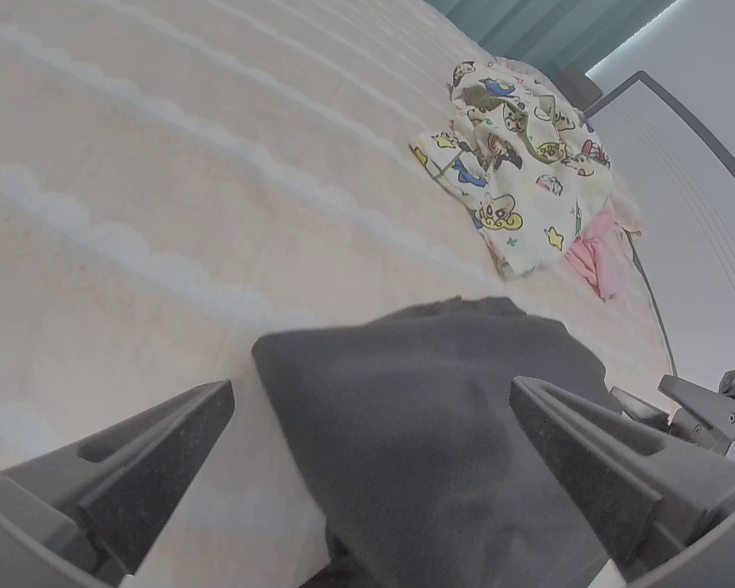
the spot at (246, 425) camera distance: 4.3 in
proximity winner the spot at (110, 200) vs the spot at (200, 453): The spot at (200, 453)
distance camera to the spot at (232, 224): 5.2 in
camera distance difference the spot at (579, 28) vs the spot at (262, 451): 31.0 in
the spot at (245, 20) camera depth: 7.2 in
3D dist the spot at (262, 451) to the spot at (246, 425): 0.5 in
